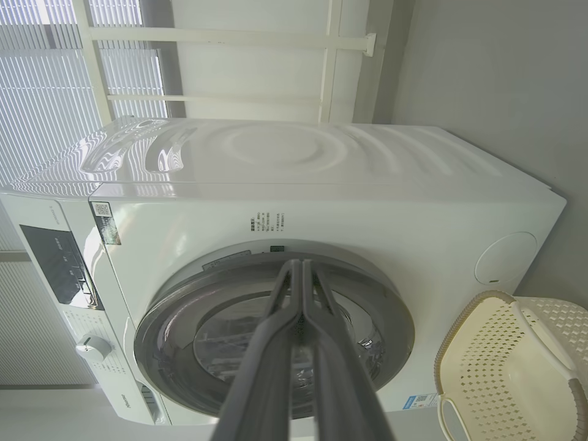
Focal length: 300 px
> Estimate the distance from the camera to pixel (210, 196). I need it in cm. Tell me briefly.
Estimated at 41.4 centimeters.
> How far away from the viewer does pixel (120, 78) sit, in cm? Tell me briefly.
About 118.7 centimeters from the camera.
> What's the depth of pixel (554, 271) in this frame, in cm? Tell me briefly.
Maybe 49.4 centimeters.
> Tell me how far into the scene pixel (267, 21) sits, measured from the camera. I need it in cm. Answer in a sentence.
It's about 113.6 centimeters away.
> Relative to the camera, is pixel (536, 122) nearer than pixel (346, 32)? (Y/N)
Y
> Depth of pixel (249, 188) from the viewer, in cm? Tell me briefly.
Estimated at 43.6 centimeters.
